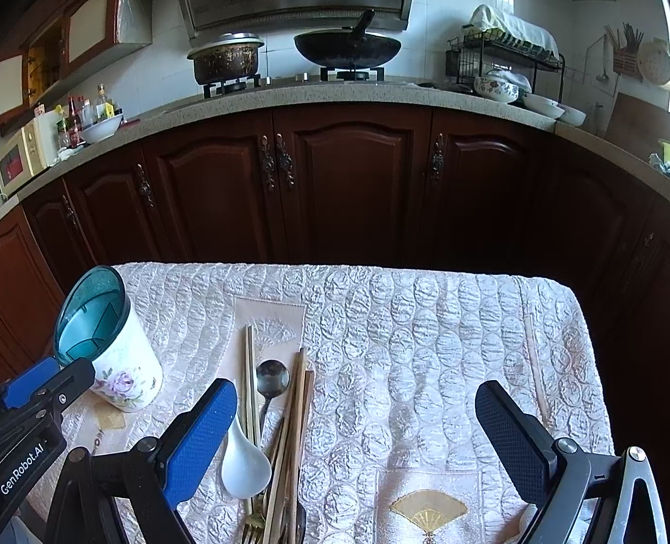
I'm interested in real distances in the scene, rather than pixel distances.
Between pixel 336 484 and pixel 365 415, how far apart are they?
0.258 ft

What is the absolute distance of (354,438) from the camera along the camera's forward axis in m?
0.246

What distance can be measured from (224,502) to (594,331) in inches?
32.72

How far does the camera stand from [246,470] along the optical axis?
214mm

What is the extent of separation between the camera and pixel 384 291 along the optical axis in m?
0.349

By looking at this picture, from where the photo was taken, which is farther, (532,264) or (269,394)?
(532,264)

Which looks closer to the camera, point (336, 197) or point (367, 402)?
point (367, 402)

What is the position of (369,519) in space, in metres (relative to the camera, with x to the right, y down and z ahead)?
(0.026, 0.208, 0.178)

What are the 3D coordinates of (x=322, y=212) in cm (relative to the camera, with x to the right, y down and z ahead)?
(-3.5, -16.7, 79.9)

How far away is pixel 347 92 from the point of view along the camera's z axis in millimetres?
588

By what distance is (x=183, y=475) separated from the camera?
0.199ft

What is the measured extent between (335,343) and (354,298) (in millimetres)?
59

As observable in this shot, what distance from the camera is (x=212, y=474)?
0.213 meters

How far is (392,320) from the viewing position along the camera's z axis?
33.7cm

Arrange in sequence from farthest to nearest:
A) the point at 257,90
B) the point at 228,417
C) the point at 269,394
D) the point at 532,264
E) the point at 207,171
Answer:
the point at 532,264 → the point at 207,171 → the point at 257,90 → the point at 269,394 → the point at 228,417

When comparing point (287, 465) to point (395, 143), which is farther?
point (395, 143)

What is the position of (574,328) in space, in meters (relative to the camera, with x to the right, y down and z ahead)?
(0.314, 0.066, 0.280)

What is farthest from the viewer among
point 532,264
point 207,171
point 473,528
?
point 532,264

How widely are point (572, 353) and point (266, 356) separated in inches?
15.01

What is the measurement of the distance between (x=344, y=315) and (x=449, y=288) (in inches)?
5.32

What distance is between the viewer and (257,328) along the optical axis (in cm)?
35.6

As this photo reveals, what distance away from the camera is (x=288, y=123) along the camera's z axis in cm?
64.8

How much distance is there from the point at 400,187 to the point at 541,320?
1.775 ft
